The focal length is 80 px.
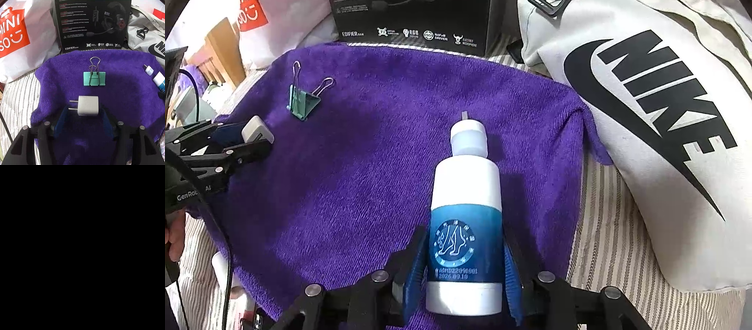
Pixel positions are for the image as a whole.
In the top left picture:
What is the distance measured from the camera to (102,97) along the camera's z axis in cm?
13.3

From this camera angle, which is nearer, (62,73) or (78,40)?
(62,73)

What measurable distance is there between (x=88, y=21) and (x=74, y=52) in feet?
0.324

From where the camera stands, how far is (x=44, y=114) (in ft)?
0.277

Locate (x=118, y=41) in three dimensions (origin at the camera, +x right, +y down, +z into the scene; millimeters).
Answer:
(118, -139, 217)

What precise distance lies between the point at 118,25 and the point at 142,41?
0.105 meters

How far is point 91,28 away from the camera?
0.566 feet

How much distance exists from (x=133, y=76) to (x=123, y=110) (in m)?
0.092

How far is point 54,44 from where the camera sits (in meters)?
0.187

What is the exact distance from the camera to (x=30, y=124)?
108 mm

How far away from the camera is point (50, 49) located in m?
0.182

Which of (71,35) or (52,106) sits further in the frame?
(71,35)

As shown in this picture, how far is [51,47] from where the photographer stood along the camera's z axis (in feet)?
0.587

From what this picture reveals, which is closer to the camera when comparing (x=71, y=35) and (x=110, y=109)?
(x=110, y=109)

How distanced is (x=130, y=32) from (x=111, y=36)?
88 mm

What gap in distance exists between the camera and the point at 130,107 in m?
0.118

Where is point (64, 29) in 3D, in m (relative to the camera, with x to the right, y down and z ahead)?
(-0.046, -0.137, 0.164)
